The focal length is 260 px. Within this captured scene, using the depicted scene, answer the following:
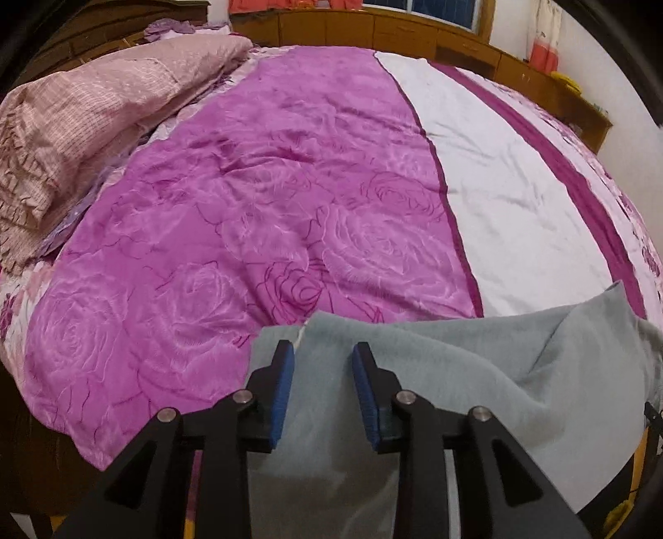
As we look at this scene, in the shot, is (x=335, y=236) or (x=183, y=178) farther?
(x=183, y=178)

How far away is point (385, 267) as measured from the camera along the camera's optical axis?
0.521ft

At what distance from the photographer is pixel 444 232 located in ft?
0.618

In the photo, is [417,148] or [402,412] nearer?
[402,412]

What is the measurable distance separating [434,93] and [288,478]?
68.2 cm

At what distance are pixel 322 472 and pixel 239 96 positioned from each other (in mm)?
561

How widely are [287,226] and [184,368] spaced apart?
0.119 m

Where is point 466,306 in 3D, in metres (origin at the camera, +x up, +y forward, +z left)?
(-0.015, 0.150, -0.097)

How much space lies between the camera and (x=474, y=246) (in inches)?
7.10

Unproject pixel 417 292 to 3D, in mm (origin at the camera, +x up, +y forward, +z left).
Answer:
(-5, 149, -59)

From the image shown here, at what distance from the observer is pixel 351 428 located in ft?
0.335

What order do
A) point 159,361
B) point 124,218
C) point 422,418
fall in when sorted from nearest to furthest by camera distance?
point 422,418, point 159,361, point 124,218

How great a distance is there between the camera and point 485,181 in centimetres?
24.4

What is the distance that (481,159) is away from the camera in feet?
0.911

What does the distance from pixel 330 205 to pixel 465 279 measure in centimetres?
11.4

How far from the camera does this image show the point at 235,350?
5.47 inches

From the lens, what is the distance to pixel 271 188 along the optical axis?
208mm

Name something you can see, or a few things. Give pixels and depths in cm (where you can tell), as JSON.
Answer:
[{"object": "pink ruffled quilt", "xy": [83, 137]}, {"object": "pants", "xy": [456, 373], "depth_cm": 11.4}, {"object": "wooden cabinet", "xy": [414, 29]}]
